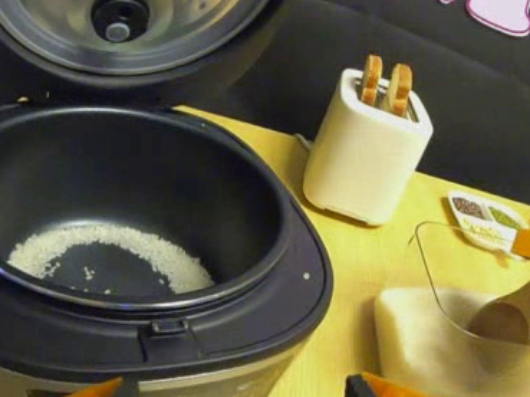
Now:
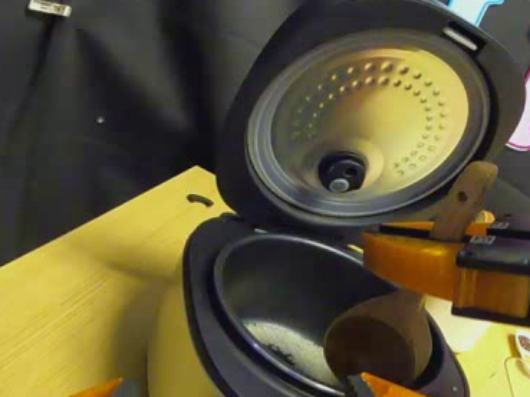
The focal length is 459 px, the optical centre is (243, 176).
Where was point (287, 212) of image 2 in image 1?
[72, 79]
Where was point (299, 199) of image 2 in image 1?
[84, 61]
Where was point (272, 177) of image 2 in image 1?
[37, 41]
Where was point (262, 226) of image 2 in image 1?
[46, 104]
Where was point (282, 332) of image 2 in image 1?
[115, 230]
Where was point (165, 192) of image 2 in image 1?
hidden
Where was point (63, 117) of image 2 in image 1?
out of view
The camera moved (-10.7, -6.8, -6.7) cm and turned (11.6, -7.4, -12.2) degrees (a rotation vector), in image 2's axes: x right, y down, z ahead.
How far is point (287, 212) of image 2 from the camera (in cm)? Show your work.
In image 1: (72, 79)
Lens distortion: too large to triangulate
Depth by eye ≈ 39.4 cm
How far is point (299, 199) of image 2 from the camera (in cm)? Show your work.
In image 1: (84, 61)
Lens distortion: too large to triangulate
Depth by eye ≈ 39.9 cm
